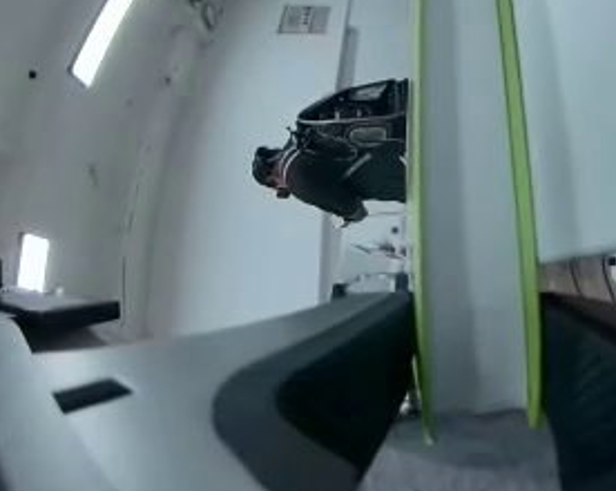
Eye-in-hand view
In camera coordinates, the spot at pixel (x=164, y=83) has a depth of 326 cm.
The picture puts the spot at pixel (x=222, y=175) at a depth of 347 cm.
Relative to the camera, the spot at pixel (x=233, y=103) sits at a depth of 354 cm.
As the crow flies, the spot at pixel (x=282, y=25) to the spot at pixel (x=175, y=213) is 231 cm.
Comparing how far the spot at pixel (x=175, y=213) and the spot at pixel (x=494, y=128) are from the camera, the farther is the spot at pixel (x=175, y=213).
In the real scene, the spot at pixel (x=164, y=83) and the spot at pixel (x=213, y=315) are separated by 217 cm, point to point.
The spot at pixel (x=233, y=103) and the spot at pixel (x=494, y=128) sit about 381 cm from each other.
